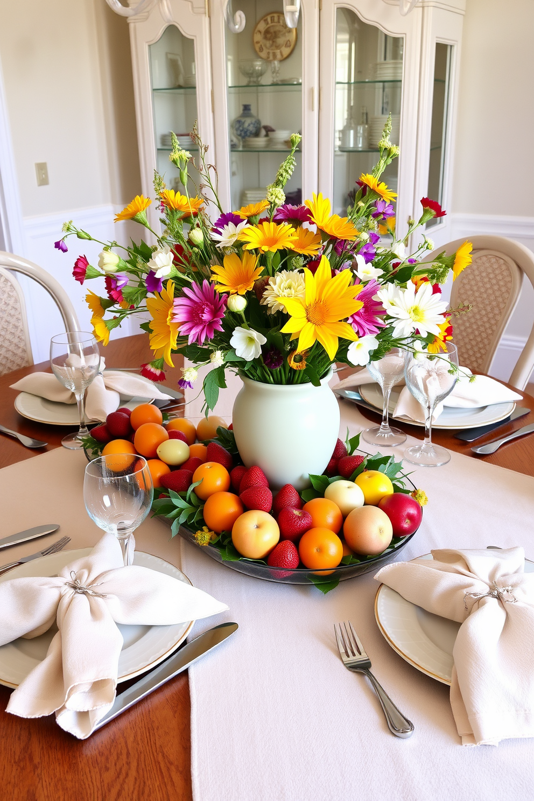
I'm about to grab the silver knife at (x=168, y=669). How wide is it? [meters]
Answer:
0.02 m
Is the wine glass at (x=428, y=395) or the fruit platter the larger object?
[A] the fruit platter
[B] the wine glass
Answer:
A
Work out how long the flower arrangement is.
[A] 0.33 m
[B] 0.50 m
Answer:
B
Which of the two, the wine glass at (x=428, y=395) or the flower arrangement, is further from the camera?
[A] the flower arrangement
[B] the wine glass
Answer:
B
